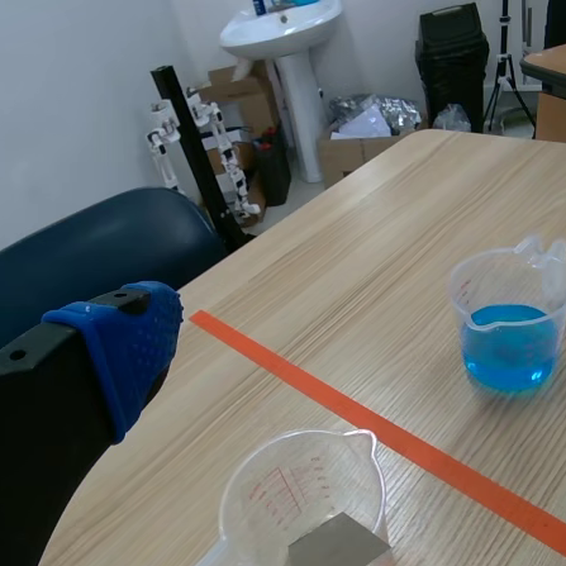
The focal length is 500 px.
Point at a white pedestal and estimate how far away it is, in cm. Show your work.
Location: (299, 82)
Edges: (291, 121), (324, 114)
Span in the image = √((324 − 291)² + (121 − 114)²) = 34 px
True span ≈ 16.9 cm
Distance = focal length × true span / span in the image = 500 × 16.9 / 34 = 248.5 cm
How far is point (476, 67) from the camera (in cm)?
220.0
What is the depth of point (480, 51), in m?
2.15
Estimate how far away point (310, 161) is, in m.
2.52
